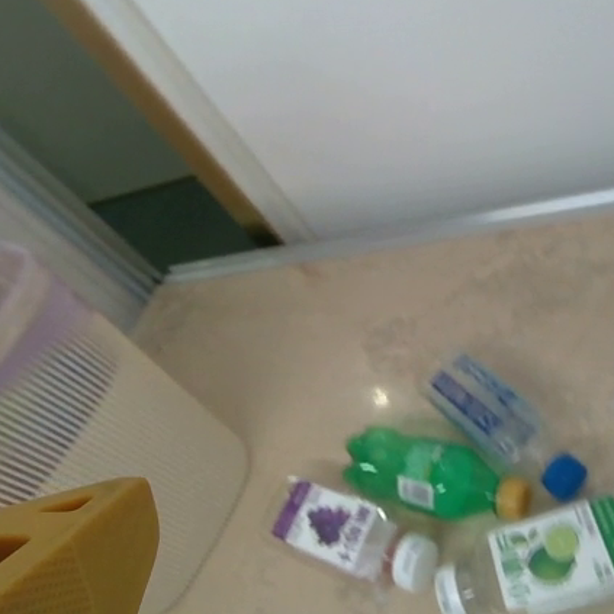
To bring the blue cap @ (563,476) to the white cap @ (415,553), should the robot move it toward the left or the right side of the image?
Left.
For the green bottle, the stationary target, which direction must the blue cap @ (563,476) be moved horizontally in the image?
Left.
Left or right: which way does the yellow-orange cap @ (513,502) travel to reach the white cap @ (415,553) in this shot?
Left.
